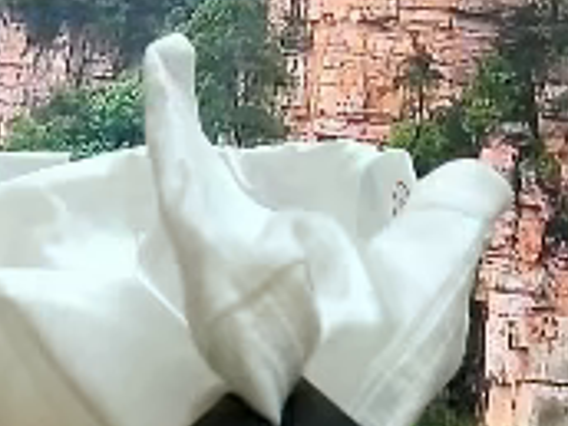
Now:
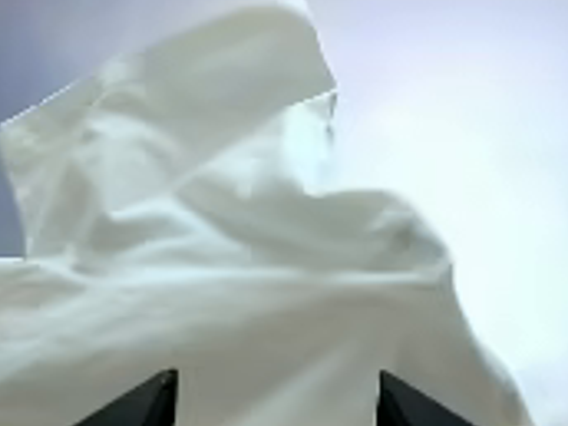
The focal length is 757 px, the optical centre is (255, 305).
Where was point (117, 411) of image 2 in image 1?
on the gripper
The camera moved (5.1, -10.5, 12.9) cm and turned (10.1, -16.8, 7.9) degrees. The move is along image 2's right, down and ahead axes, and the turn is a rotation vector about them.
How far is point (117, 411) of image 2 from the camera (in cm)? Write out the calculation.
In image 1: it moves with the camera, so can't triangulate
Depth ≈ 14.1 cm
